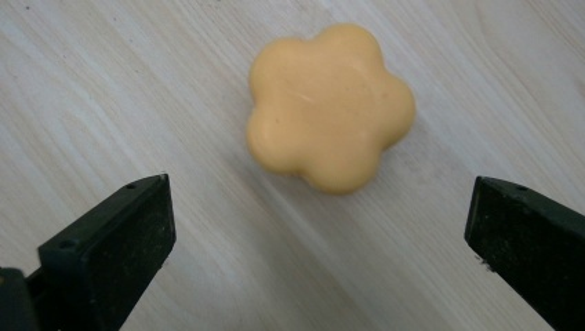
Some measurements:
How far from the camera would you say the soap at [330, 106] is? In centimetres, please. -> 10.8 cm.
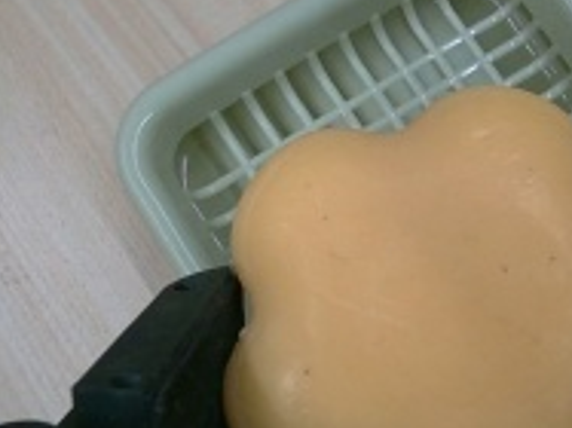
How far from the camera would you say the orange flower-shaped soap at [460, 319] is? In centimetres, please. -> 7.2 cm.
